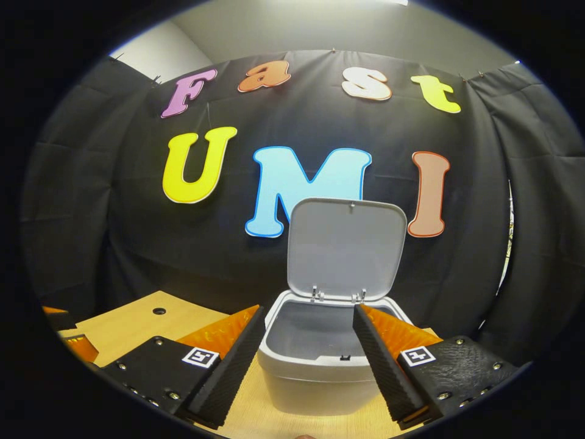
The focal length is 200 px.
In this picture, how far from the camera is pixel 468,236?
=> Roughly 44.7 centimetres.
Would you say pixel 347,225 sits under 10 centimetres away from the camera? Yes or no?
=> No.
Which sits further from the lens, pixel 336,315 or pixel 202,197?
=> Pixel 202,197.
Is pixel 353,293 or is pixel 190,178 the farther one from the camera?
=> Pixel 190,178.
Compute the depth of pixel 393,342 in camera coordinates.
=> Roughly 7.6 centimetres.
